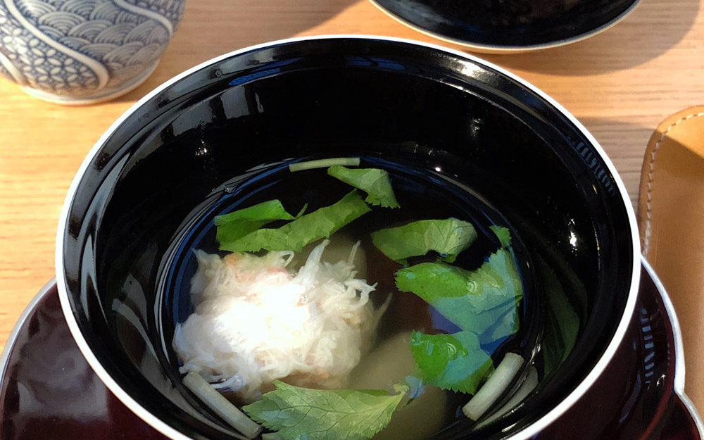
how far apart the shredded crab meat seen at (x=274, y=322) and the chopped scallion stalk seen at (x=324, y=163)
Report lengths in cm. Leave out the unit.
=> 4.3
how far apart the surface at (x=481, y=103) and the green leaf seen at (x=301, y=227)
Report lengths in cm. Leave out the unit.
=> 4.8
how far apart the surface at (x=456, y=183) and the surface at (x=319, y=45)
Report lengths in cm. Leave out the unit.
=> 4.5
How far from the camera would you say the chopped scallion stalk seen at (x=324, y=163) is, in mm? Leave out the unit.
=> 180
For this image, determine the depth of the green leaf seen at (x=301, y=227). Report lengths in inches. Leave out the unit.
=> 6.7
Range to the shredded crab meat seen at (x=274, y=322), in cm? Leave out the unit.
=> 15.5
